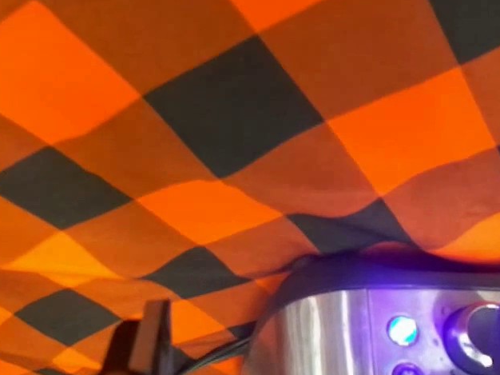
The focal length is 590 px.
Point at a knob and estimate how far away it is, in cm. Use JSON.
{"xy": [472, 321], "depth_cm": 21.9}
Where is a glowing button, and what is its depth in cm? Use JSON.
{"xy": [401, 325], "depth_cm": 22.5}
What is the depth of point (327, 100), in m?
0.176
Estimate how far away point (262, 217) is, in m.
0.229
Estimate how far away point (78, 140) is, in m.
0.195
